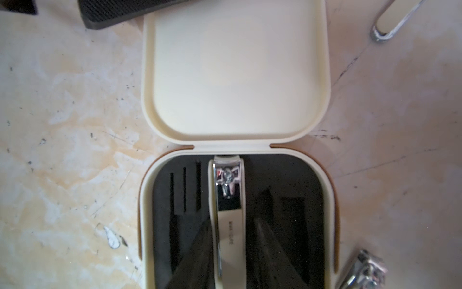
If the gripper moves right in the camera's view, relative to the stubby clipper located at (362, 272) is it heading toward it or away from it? toward it
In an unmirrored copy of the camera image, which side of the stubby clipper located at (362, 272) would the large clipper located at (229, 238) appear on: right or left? left
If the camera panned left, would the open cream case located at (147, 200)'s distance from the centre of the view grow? no
